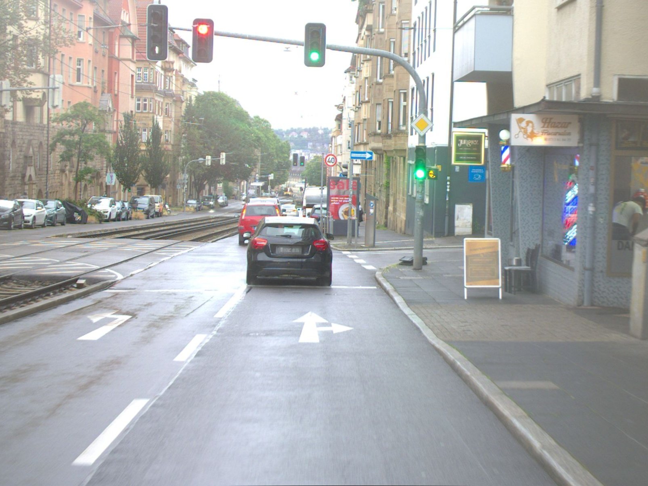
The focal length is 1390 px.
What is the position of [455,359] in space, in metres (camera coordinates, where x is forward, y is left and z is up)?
(14.92, -1.42, -1.25)

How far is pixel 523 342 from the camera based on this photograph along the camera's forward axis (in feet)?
55.6

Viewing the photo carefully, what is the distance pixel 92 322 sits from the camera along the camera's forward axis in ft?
64.7

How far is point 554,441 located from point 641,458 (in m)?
0.67

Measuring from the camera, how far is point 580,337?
1734 centimetres

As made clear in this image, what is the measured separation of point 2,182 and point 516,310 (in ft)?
203

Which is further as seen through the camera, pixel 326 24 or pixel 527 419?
pixel 326 24

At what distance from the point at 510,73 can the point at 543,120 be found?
471 centimetres

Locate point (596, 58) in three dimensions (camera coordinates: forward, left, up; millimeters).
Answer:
(21615, -4262, 2854)

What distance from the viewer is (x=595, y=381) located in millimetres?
12609

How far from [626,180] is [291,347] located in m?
7.79

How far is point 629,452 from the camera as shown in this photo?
28.4ft

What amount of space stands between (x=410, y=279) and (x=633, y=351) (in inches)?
570

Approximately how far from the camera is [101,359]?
49.2ft

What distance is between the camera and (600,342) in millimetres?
16732

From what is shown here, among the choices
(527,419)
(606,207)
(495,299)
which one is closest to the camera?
(527,419)

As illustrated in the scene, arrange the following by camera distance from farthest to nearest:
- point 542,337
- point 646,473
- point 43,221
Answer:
point 43,221
point 542,337
point 646,473

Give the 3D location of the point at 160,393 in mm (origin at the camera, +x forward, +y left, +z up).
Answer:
(12072, 1417, -1294)

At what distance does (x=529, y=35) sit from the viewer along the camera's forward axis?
2552 cm

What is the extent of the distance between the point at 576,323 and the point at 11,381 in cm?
918

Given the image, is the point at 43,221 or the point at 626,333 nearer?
the point at 626,333

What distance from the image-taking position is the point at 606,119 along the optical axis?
845 inches

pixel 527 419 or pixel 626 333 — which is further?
pixel 626 333
